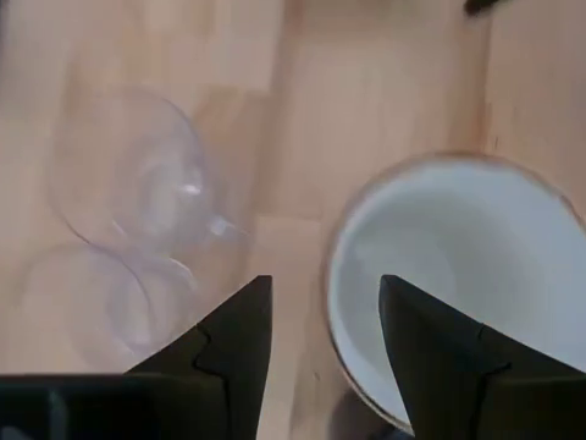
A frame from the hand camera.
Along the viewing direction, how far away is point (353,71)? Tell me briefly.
The depth is 25.7 centimetres.

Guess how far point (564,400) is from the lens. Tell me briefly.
It's roughly 4.5 centimetres from the lens.

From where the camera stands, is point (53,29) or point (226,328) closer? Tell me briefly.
Going with point (226,328).

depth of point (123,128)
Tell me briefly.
26.1 centimetres, roughly.

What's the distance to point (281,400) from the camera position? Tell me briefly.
Its depth is about 23.8 centimetres.

